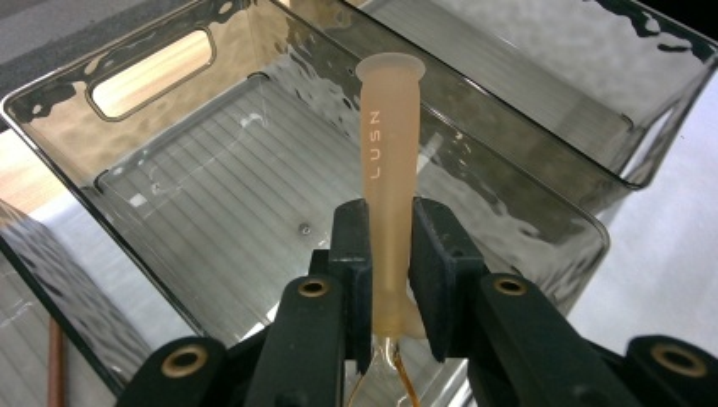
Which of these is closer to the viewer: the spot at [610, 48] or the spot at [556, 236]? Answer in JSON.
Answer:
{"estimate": "spot at [556, 236]"}
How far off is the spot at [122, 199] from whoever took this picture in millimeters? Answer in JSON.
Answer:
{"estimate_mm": 236}
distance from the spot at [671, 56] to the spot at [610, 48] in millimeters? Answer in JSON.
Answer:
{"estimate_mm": 39}
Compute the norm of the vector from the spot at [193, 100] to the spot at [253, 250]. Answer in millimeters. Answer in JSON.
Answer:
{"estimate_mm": 124}
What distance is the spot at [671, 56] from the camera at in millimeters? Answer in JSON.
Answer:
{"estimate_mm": 259}
